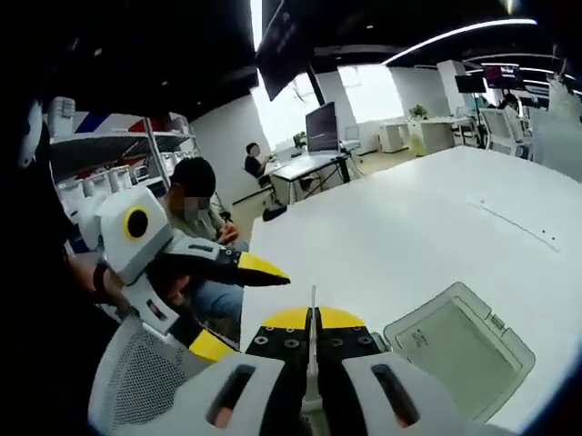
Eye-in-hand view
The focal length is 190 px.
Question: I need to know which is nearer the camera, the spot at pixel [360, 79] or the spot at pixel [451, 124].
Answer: spot at pixel [451, 124]

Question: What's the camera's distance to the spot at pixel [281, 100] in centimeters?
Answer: 389

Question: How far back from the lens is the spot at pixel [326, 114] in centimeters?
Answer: 77

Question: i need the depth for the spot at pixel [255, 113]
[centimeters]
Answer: 395

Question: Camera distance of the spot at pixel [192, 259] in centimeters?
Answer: 15

